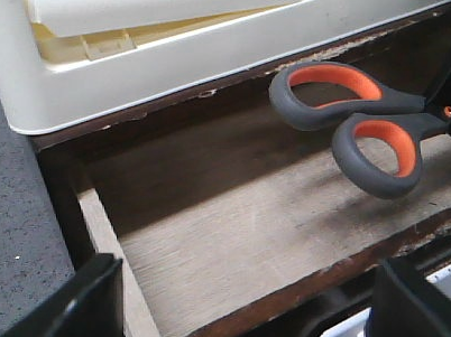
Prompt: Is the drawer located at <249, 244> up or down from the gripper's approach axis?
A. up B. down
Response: B

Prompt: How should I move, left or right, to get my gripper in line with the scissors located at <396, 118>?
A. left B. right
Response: B

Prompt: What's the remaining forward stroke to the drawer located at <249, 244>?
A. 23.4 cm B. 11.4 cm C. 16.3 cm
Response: C

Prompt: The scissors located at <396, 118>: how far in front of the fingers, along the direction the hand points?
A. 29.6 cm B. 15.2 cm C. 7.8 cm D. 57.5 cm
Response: B

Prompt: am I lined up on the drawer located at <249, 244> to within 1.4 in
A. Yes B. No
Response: B

